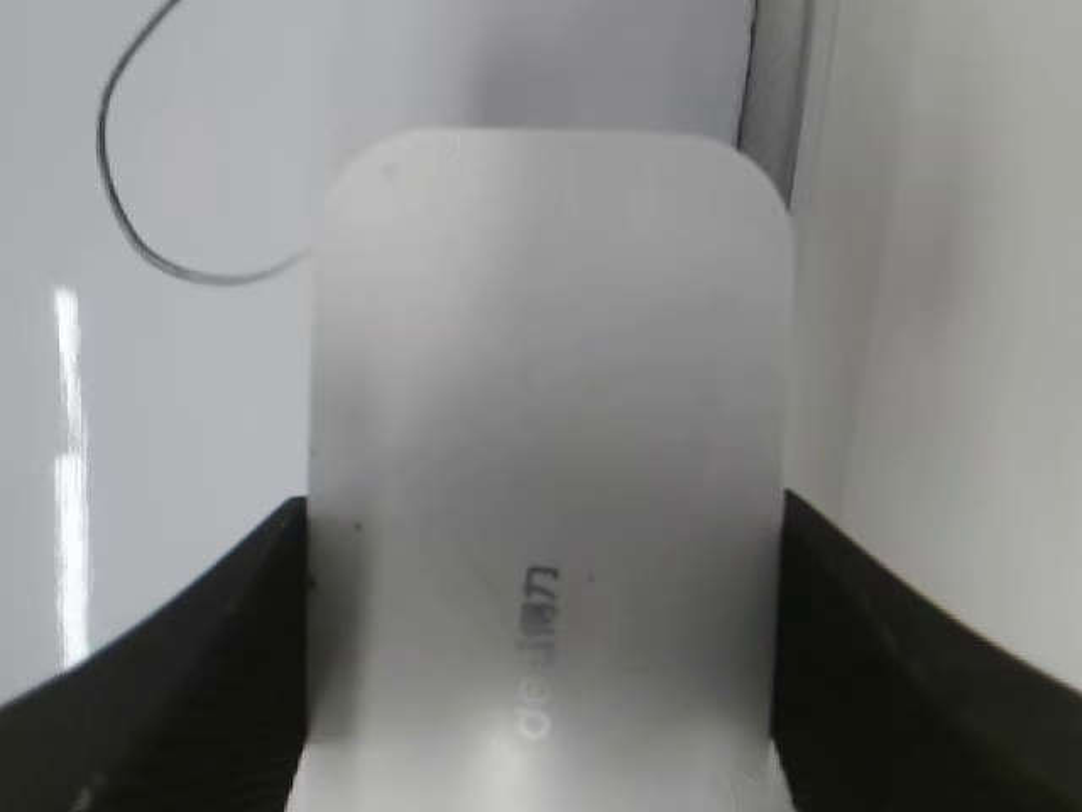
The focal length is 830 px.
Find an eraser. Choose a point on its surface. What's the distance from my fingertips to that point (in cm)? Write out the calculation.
Where the fingertips would meet: pixel (536, 549), depth ≈ 12.1 cm
Eraser: pixel (550, 476), depth ≈ 10.4 cm
Ahead = object depth - fingertip depth = 10.4 - 12.1 = -1.7 cm
Right of the fingertips ≈ 0.2 cm
Down from the fingertips ≈ -1.3 cm
Total distance = √(ahead² + right² + down²) = √((-1.7)² + 0.2² + (-1.3)²) = 2.1 cm
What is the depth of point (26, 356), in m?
0.217
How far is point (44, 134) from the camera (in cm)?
20.7
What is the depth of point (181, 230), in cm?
20.9
